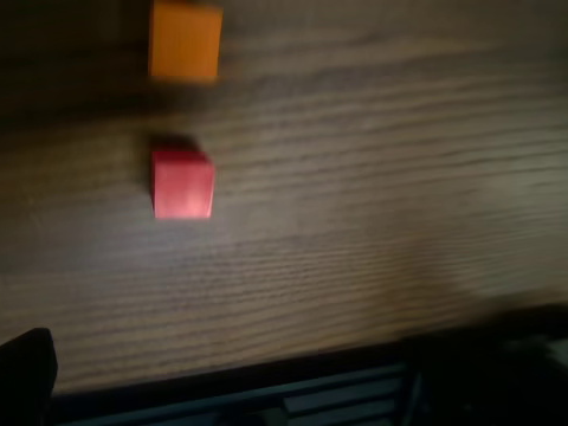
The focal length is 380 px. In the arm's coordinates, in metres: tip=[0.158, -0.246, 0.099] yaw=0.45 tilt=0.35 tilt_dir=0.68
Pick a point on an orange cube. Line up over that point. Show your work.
Orange cube: at (185, 39)
Spot straight below the gripper: (173, 204)
Offset right in the image ≈ 0.006 m
Offset up in the image ≈ 0.076 m
Image right, in the arm's axes = (cos(yaw), sin(yaw)) = (cos(0.45), sin(0.45)) = (0.900, 0.435)
Image up, in the arm's axes = (-sin(yaw), cos(yaw)) = (-0.435, 0.900)
Move = offset right × image right + offset up × image up = 0.006 × (0.900, 0.435) + 0.076 × (-0.435, 0.900) = (-0.028, 0.071) m
Target = tip + move = (0.158, -0.246) + (-0.028, 0.071) = (0.130, -0.175) m
Distance to move = √((-0.028)² + 0.071²) = 0.076 m
Lined up before the move (within 0.02 m)? 0.076 ≥ 0.02, so no
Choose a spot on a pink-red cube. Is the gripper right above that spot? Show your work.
Pink-red cube: at (181, 182)
Spot straight below the gripper: (173, 204)
Offset right in the image ≈ 0.001 m
Offset up in the image ≈ 0.020 m
Image right, in the arm's axes = (cos(yaw), sin(yaw)) = (cos(0.45), sin(0.45)) = (0.900, 0.435)
Image up, in the arm's axes = (-sin(yaw), cos(yaw)) = (-0.435, 0.900)
Move = offset right × image right + offset up × image up = 0.001 × (0.900, 0.435) + 0.020 × (-0.435, 0.900) = (-0.008, 0.018) m
Target = tip + move = (0.158, -0.246) + (-0.008, 0.018) = (0.150, -0.228) m
Distance to move = √((-0.008)² + 0.018²) = 0.01970 m
Lined up (within 0.02 m)? 0.01970 < 0.02, so yes
